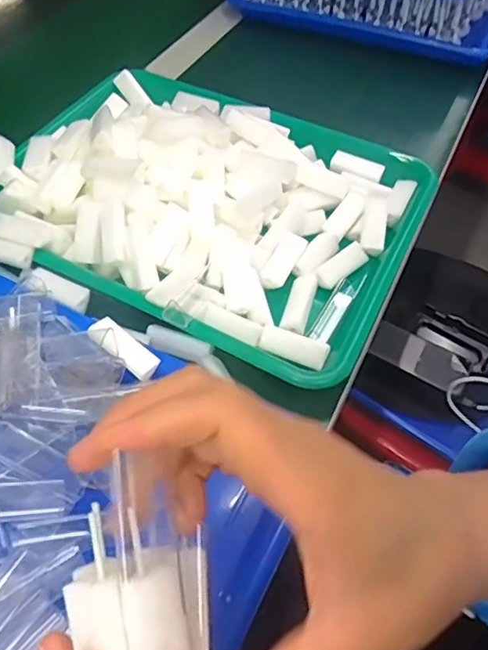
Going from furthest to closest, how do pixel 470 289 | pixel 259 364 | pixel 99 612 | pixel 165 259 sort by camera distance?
1. pixel 470 289
2. pixel 165 259
3. pixel 259 364
4. pixel 99 612

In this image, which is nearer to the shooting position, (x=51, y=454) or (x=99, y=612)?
(x=99, y=612)

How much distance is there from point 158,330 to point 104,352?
0.154ft

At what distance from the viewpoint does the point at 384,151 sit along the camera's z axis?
0.499 m

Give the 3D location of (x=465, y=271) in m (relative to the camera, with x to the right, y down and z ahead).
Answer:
(0.290, -0.071, 0.756)

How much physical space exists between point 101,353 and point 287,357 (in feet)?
0.393

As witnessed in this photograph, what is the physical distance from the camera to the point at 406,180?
0.487 m

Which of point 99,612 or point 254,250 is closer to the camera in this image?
point 99,612

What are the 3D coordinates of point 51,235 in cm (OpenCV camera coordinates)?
(-14.1, -6.6, 42.1)

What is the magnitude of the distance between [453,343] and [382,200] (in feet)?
1.072

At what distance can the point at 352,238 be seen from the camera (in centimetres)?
46.0

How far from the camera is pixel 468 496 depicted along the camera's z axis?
0.246 metres

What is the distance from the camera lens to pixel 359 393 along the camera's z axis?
668 millimetres

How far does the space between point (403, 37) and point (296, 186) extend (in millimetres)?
289

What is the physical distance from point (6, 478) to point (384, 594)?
0.217 metres

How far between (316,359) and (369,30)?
1.462 feet

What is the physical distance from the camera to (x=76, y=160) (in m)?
0.462

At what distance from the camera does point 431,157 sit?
634 mm

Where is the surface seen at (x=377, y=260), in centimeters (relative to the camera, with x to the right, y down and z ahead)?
(10.5, -5.1, 45.0)

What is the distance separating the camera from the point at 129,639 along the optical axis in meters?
0.182

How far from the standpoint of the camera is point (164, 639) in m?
0.188

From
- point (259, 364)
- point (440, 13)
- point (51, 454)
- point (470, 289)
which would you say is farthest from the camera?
point (470, 289)

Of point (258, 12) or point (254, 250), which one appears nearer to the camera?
point (254, 250)
